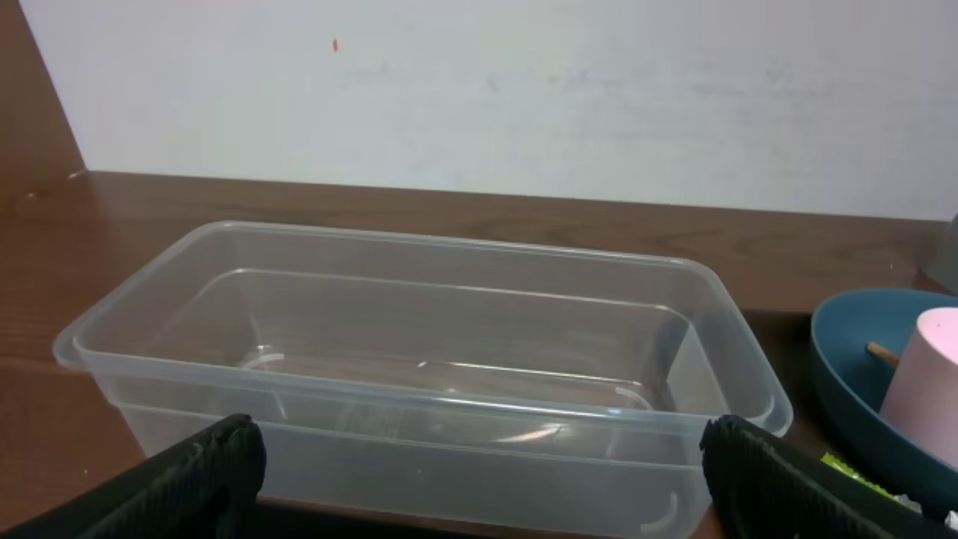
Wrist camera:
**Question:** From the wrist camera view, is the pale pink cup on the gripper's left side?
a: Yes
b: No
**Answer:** b

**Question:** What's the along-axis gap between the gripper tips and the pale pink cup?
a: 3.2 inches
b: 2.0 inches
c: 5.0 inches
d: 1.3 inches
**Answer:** c

